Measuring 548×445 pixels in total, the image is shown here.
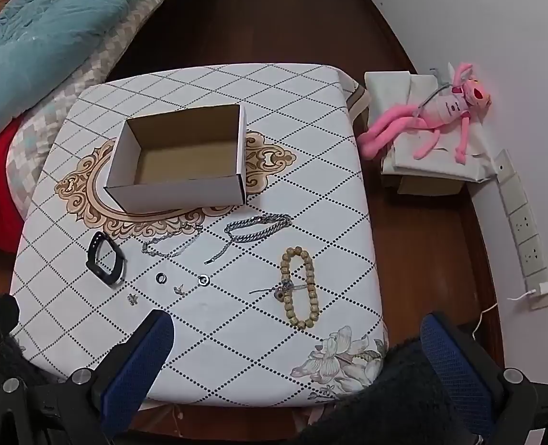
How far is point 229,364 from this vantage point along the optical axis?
300 mm

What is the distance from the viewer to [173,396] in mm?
284

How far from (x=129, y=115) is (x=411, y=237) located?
2.613 feet

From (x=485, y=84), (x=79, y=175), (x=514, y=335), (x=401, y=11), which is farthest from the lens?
(x=401, y=11)

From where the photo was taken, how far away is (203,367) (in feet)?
0.98

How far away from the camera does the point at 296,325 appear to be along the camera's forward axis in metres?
0.32

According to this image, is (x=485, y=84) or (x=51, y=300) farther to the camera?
(x=485, y=84)

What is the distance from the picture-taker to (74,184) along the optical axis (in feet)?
1.32

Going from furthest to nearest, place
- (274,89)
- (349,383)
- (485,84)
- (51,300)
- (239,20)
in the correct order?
(239,20) → (485,84) → (274,89) → (51,300) → (349,383)

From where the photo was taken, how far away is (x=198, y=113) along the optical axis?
37.5 cm

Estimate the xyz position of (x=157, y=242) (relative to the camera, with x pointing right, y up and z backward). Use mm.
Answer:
(-151, -25, -361)

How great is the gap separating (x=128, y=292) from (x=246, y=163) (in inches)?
9.31

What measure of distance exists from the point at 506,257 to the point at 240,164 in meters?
0.74

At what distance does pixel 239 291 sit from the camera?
13.22 inches

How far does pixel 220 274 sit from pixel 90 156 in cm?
31.8

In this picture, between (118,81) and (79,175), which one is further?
(118,81)

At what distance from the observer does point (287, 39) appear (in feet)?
4.17

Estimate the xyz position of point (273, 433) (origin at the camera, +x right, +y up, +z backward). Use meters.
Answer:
(-0.012, -0.526, -0.600)

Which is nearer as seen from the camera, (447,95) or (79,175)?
(79,175)

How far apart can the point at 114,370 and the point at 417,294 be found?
826 mm

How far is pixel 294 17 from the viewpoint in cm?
138.8

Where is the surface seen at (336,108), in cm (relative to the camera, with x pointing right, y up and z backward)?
(10.1, 19.0, -45.6)

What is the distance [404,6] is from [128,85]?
1.27 metres
